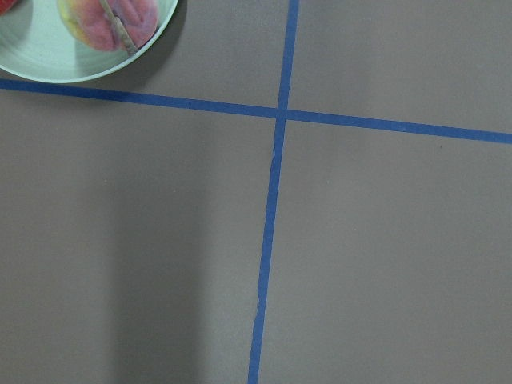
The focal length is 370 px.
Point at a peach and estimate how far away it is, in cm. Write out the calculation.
Location: (106, 24)
Edge pixels: (66, 26), (156, 26)
Size in pixels = 156 - 66 = 90 px
Real size: about 7.5 cm
Depth = focal length * real size / size in pixels = 370 * 7.5 / 90 = 30.8 cm
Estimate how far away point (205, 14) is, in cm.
37.4
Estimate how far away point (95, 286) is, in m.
0.375
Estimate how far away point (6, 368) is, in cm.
37.4
